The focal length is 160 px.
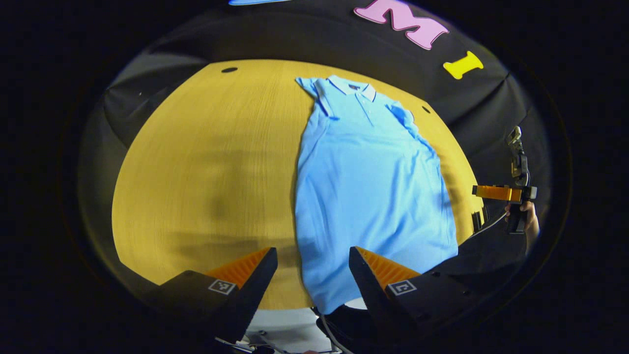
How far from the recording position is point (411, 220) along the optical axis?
21.2 centimetres

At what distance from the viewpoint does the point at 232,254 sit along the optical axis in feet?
0.455

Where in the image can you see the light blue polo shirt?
[366,187]

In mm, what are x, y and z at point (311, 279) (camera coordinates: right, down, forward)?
(-3, 128, 146)

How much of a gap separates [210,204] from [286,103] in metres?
0.255

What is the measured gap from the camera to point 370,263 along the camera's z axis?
0.102m

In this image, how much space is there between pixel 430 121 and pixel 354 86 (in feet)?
1.166

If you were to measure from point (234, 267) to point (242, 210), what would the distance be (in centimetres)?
8.9

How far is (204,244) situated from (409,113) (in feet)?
1.731

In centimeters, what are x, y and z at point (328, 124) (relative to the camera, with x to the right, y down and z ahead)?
(2.5, -11.2, 26.3)

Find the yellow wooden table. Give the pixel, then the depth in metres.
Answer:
[206, 162], 0.183 metres

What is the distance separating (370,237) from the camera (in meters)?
0.188

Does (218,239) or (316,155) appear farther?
(316,155)

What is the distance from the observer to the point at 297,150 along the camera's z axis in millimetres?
228

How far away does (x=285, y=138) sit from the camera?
0.234 meters

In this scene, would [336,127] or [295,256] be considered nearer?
[295,256]

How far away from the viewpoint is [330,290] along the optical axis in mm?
141

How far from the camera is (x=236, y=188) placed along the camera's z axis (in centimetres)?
17.8

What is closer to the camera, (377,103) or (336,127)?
(336,127)
